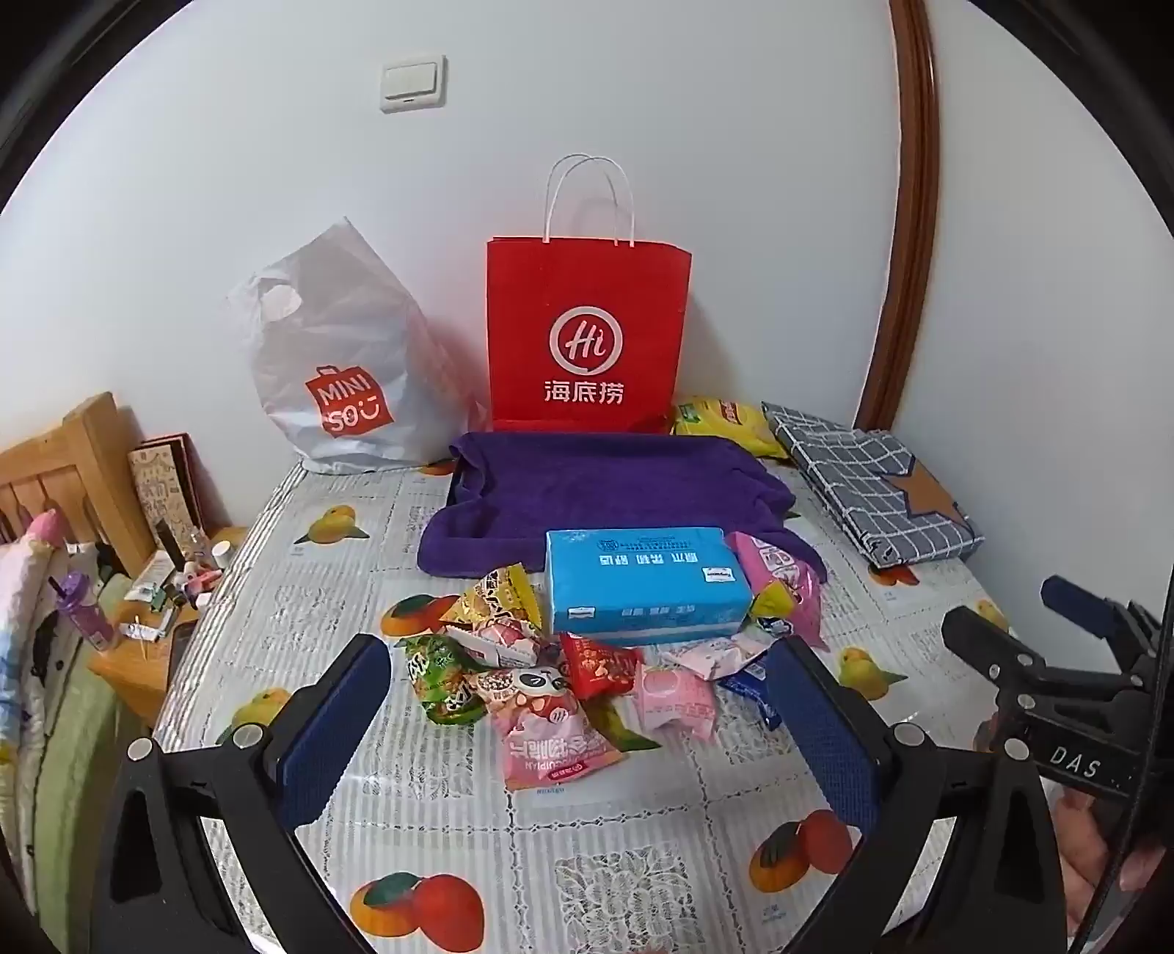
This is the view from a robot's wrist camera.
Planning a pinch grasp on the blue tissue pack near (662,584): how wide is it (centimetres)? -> roughly 9.3 centimeters
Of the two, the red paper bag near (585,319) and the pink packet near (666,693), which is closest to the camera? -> the pink packet
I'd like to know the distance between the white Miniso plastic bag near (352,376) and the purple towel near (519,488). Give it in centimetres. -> roughly 23.2 centimeters
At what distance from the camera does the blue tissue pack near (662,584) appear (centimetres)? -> roughly 32.6 centimeters
